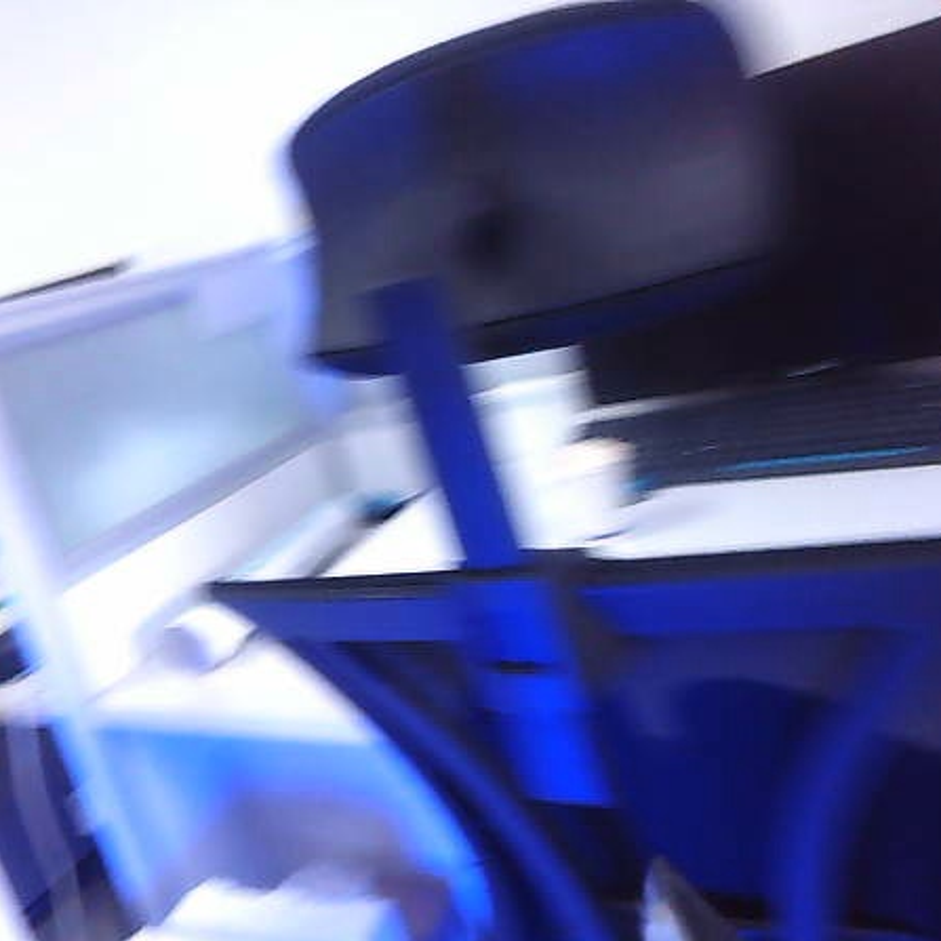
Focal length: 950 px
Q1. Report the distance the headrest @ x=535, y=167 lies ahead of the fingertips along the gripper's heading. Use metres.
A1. 0.368 m.

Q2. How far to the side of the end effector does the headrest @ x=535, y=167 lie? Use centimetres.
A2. 6.9 cm right.

